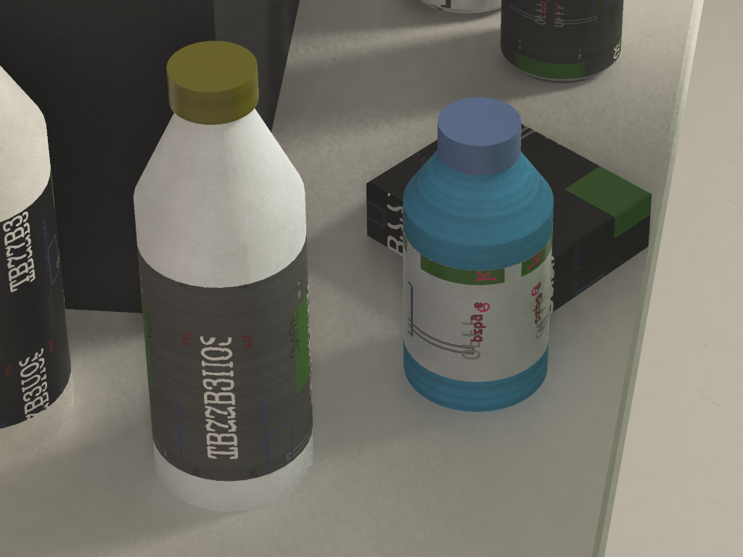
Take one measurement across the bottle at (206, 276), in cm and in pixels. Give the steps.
True size ~ 5.8 cm
Opposite edges: (140, 282), (307, 269)
Size in the image = sqrt((307 - 140)**2 + (282 - 269)**2) = 168 px
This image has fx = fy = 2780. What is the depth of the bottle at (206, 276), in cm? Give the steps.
Depth = focal length * true size / size in the image = 2780 * 5.8 / 168 = 96.0 cm
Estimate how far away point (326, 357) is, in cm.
107.0
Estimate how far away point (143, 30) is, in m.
1.007
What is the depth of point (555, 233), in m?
1.083
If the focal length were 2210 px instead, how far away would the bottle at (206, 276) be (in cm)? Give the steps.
Depth = focal length * true size / size in the image = 2210 * 5.8 / 168 = 76.3 cm
